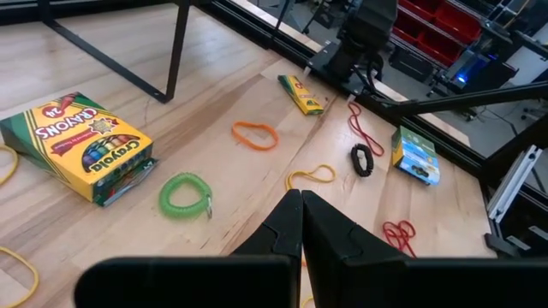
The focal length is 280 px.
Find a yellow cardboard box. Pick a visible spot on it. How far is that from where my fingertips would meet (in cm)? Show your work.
Where the fingertips would meet: pixel (301, 205), depth ≈ 11.0 cm
Yellow cardboard box: pixel (80, 146), depth ≈ 24.0 cm
Forward = object depth - fingertip depth = 24.0 - 11.0 = 13.0 cm
Right of the fingertips ≈ -18.2 cm
Down from the fingertips ≈ -2.8 cm
Straight-line distance = sqrt(forward^2 + right^2 + down^2) = sqrt(13.0^2 + (-18.2)^2 + (-2.8)^2) = 22.5 cm
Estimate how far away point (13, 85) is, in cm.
28.8
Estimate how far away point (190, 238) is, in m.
0.251
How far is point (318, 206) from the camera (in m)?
0.087
